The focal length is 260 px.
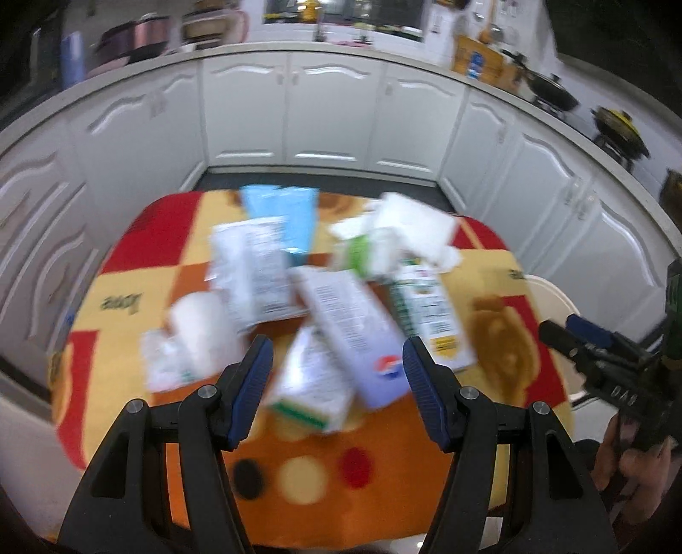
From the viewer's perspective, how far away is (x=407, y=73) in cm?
96.1

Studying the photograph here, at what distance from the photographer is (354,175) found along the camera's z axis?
1.436 metres

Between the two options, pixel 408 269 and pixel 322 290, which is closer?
pixel 322 290

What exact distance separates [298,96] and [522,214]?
3.715ft

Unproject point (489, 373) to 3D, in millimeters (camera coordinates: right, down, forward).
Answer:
(151, 94, 217)

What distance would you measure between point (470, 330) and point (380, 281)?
117 mm

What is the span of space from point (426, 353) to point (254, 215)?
0.806ft

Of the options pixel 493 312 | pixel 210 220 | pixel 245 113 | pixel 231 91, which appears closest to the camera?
pixel 493 312

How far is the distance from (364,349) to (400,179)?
149.1cm

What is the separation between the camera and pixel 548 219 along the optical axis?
66.5cm

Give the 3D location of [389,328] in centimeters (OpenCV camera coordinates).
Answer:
(3.8, 3.6, 18.8)

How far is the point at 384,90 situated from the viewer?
3.422ft

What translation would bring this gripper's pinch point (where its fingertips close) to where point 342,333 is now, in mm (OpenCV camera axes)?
(4, 3, 48)

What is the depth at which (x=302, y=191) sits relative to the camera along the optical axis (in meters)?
0.318

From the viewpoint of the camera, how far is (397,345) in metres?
0.179

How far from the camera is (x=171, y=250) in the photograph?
269 millimetres

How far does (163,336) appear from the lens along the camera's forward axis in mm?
166

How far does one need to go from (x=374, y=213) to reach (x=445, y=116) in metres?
1.285

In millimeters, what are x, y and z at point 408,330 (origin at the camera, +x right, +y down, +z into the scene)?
(57, 41, 203)

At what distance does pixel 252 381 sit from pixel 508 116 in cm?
124.0

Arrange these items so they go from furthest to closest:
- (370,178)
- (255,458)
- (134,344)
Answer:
(370,178) > (134,344) > (255,458)

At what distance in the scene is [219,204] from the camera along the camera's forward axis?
33.2 centimetres

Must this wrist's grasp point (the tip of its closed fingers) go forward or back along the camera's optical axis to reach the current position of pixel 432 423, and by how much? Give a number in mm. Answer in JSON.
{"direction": "back", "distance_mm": 59}

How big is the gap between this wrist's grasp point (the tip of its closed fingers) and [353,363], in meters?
0.042

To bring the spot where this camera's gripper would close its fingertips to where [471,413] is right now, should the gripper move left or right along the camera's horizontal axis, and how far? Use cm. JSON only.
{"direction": "right", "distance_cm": 4.0}

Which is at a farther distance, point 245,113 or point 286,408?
point 245,113

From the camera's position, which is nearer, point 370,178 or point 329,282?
point 329,282
